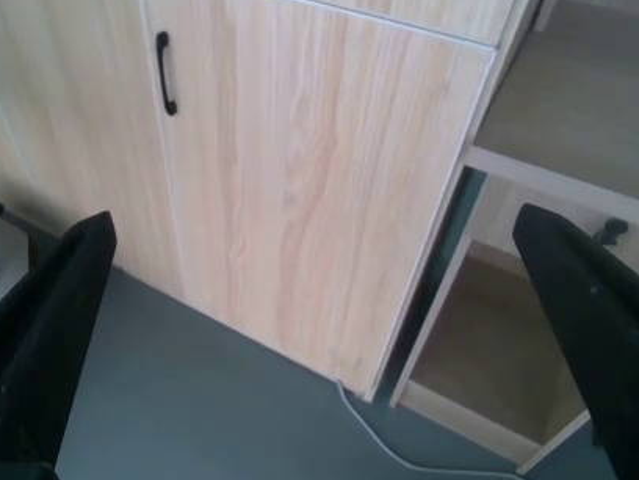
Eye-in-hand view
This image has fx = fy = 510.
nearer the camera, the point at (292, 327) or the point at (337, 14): The point at (337, 14)
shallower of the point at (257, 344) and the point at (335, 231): The point at (335, 231)
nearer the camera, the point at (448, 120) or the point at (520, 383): The point at (448, 120)
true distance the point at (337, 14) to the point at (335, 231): 0.30 metres
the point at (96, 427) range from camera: 0.97 metres
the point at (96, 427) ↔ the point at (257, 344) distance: 0.37 metres
